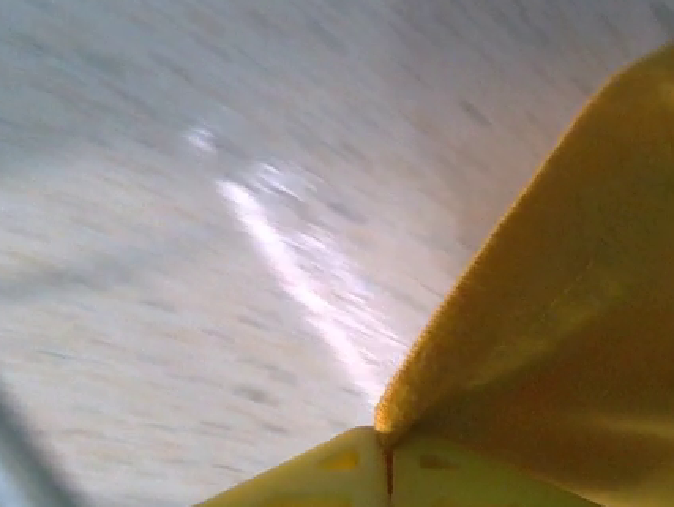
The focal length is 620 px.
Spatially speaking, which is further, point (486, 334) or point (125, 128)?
point (125, 128)

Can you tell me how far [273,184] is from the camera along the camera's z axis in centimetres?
14.0

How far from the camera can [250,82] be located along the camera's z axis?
0.135 meters

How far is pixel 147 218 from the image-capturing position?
0.152 meters

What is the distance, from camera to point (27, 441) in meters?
0.182

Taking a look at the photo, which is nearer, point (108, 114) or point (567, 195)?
point (567, 195)

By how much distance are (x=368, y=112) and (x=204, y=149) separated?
0.039m

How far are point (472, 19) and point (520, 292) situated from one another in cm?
5.5

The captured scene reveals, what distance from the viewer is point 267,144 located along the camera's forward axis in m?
0.138

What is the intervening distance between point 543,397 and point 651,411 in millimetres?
22

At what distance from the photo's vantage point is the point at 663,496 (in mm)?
125

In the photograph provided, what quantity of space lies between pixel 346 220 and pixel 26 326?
95mm

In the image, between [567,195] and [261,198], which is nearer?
[567,195]

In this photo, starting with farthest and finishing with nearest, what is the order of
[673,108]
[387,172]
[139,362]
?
[139,362] → [387,172] → [673,108]

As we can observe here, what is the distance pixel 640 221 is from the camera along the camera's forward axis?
4.59 inches

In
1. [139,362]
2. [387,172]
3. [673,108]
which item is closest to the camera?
[673,108]

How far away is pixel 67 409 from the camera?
17.5 centimetres

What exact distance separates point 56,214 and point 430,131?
9.6 centimetres

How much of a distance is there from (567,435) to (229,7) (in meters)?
0.115

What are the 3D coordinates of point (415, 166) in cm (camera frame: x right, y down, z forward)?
(1.7, -1.8, 13.0)

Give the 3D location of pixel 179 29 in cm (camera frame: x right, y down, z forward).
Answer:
(-3.5, -4.9, 13.7)

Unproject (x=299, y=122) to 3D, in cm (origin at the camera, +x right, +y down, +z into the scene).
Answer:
(-0.8, -2.9, 13.5)

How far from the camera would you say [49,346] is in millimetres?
170
